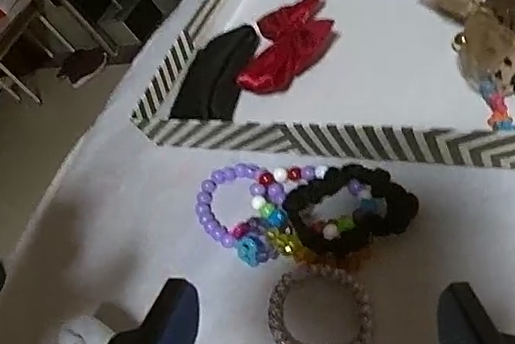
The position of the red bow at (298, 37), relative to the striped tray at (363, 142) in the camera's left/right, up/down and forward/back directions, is 39 millimetres to the left, 83 millimetres up and 79 millimetres forward.
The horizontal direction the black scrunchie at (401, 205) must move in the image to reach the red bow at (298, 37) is left.
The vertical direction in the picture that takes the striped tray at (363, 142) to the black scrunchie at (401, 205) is down.
